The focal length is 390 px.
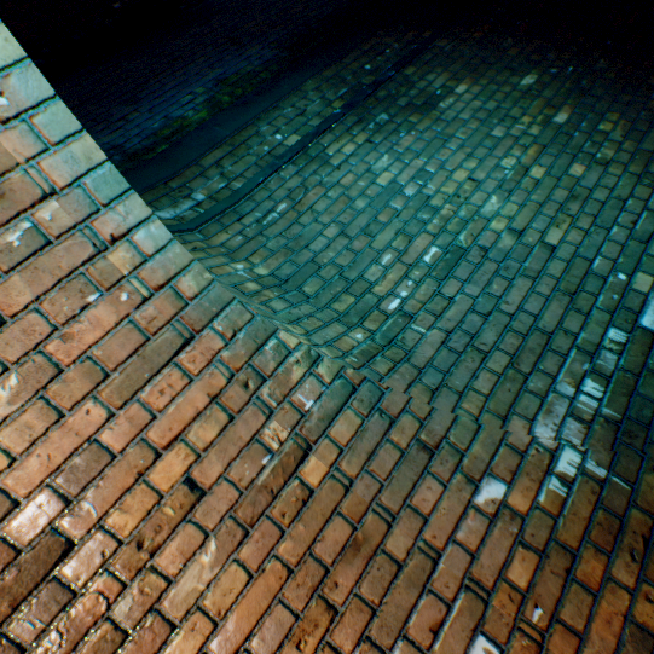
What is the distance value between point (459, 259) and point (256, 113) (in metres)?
1.93

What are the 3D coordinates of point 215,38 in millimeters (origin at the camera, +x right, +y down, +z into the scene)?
(-1060, -2699, 3737)

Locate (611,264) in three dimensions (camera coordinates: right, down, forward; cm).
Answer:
(146, -32, 212)

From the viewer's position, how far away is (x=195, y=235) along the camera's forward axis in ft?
7.19

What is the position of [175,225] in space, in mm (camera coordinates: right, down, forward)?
(-860, -567, 2173)

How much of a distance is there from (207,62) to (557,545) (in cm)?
418

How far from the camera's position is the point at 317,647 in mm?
1109

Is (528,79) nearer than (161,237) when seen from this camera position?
No

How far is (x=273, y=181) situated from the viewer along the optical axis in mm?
2541

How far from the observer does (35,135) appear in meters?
1.03

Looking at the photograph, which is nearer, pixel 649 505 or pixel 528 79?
pixel 649 505

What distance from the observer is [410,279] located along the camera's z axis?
2.07 metres

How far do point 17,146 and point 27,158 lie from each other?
1.3 inches

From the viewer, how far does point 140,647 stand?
100 cm

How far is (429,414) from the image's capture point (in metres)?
1.50

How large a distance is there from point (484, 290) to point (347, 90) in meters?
2.12

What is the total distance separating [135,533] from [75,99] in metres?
3.56

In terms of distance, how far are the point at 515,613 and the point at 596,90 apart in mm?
3501

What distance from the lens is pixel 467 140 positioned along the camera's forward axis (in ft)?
9.02

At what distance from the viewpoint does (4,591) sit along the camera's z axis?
0.91 meters

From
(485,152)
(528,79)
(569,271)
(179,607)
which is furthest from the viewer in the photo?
(528,79)

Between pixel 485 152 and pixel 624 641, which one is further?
pixel 485 152

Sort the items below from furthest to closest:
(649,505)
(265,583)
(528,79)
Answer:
(528,79) > (649,505) > (265,583)
